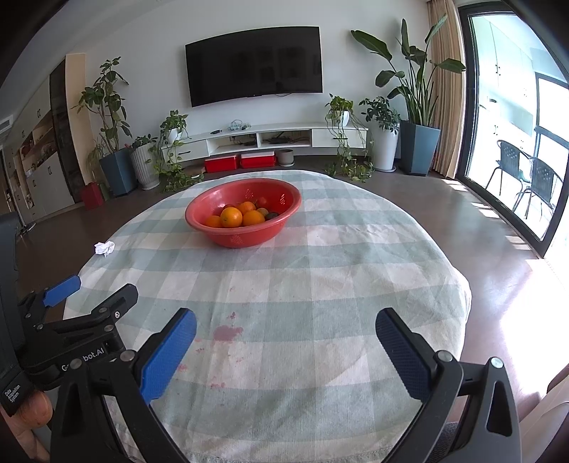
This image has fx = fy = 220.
- is pixel 293,72 closer than 100 centimetres to the camera
Answer yes or no.
- No.
- Range to pixel 291,239? Roughly is fine.
- 35 centimetres.
- Pixel 200,241 or pixel 258,410, farther from camera?
- Pixel 200,241.
- What's the extra depth of pixel 286,60 beyond pixel 201,296? Roughly is fine.
- 126 centimetres.
- How far does the camera sit from pixel 424,227? Roughly is fine.
- 120 centimetres.
- Taking depth into account, what's the distance between pixel 201,296 and pixel 258,410? Roughly is fine.
- 16 centimetres.
